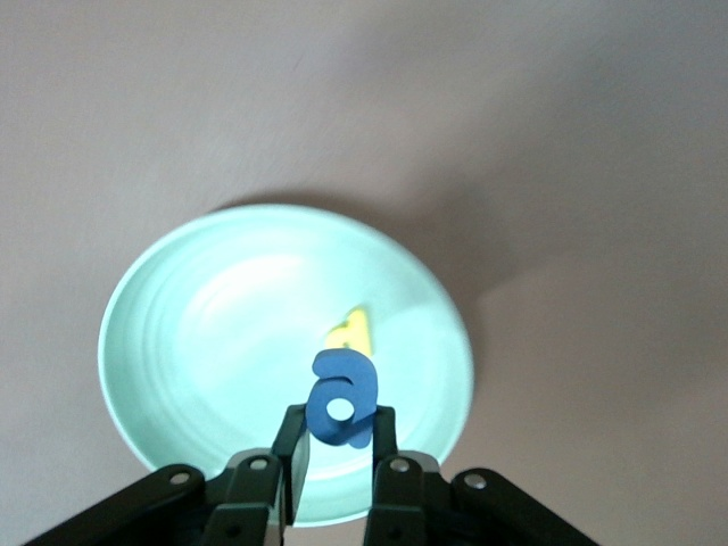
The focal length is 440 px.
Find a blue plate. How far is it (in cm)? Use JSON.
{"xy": [218, 321], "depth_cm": 24.7}
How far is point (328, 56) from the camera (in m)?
0.204
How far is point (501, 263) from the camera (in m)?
0.238
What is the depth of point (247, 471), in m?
0.117
